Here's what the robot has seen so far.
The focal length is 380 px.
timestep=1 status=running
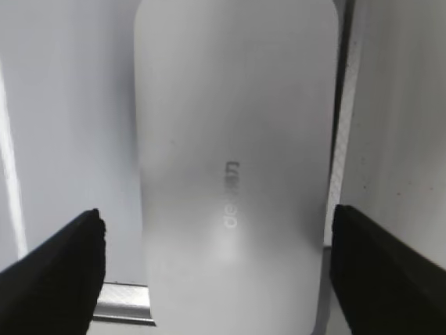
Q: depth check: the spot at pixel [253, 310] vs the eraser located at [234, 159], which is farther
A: the spot at pixel [253, 310]
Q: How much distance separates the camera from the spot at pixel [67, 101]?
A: 6.2 inches
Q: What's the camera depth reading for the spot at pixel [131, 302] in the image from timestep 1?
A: 7.1 inches
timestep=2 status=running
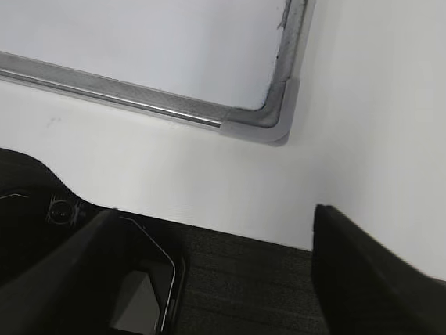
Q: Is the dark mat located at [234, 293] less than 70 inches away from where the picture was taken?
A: yes
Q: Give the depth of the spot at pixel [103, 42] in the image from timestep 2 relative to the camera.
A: 10.4 inches
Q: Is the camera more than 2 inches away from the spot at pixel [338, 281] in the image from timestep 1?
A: yes
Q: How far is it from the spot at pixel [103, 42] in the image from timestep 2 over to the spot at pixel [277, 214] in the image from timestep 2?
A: 6.7 inches
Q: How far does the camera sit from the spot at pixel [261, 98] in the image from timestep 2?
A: 10.4 inches
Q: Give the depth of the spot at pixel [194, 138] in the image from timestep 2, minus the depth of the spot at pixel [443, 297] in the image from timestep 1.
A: 7.7 inches
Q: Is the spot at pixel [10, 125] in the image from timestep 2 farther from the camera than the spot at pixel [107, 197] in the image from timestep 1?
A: yes
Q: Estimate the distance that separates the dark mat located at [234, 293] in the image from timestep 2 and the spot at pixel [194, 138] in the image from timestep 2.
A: 34.1 inches
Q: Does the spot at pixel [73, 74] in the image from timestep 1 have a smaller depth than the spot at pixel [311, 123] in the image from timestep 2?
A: yes
